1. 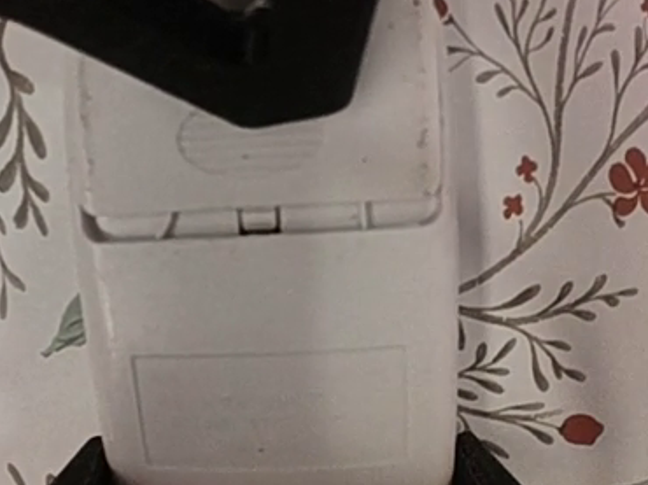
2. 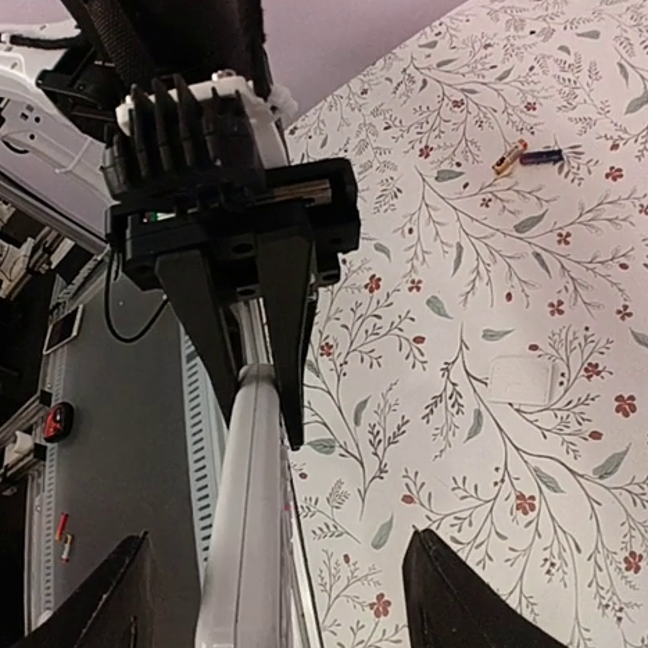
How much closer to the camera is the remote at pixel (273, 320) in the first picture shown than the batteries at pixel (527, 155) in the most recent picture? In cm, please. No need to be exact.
30 centimeters
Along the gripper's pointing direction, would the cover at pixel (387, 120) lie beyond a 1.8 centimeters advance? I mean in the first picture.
No
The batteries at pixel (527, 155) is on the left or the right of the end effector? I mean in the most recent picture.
Right
